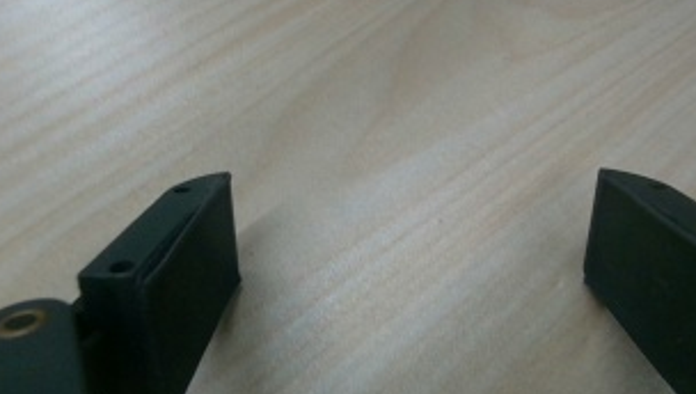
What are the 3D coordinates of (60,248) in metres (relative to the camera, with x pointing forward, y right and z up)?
(0.112, -0.063, -0.011)

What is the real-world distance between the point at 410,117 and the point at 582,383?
2.73 inches

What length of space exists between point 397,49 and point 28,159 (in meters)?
0.096

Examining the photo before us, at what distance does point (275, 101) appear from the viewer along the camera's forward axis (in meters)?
0.128

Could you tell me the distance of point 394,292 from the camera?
0.104 metres

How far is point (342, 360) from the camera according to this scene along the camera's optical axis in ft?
0.325

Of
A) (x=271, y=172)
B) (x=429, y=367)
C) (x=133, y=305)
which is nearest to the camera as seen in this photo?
(x=133, y=305)

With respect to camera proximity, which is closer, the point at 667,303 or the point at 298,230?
the point at 667,303

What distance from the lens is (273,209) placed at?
114mm

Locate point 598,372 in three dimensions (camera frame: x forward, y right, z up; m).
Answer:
(0.095, 0.049, -0.034)

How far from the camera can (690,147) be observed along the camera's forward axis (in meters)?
0.116

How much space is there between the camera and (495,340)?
0.099 meters

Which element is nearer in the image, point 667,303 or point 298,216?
point 667,303

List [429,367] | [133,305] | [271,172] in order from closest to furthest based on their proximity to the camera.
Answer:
[133,305], [429,367], [271,172]

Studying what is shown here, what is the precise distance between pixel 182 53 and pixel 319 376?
0.092m

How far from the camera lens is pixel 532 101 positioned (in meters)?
0.124

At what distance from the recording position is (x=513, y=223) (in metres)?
0.110

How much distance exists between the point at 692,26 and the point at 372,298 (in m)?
0.120

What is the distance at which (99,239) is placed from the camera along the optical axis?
11.3 cm

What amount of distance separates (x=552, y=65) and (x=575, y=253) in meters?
0.053

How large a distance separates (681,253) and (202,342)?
0.072m

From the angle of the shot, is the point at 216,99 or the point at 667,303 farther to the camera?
the point at 216,99

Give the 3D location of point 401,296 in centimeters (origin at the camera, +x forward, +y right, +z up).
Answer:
(10.4, 1.1, -2.1)
